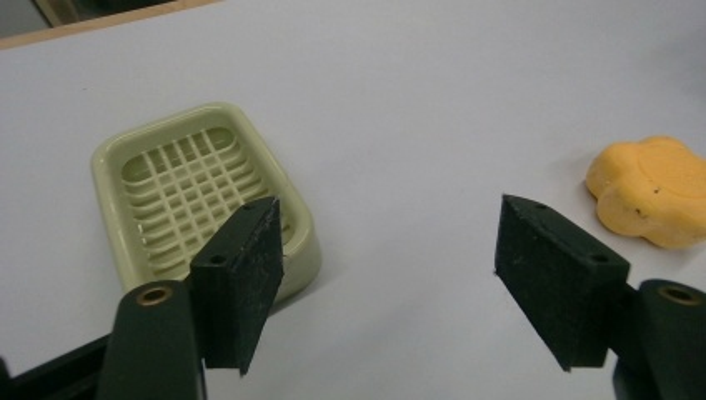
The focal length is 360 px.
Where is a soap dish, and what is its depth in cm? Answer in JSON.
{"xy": [205, 200], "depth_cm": 19.5}
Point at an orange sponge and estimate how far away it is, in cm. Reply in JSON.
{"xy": [655, 190], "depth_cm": 18.0}
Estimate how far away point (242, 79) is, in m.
0.285
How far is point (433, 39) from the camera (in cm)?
32.4
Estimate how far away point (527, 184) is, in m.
0.225
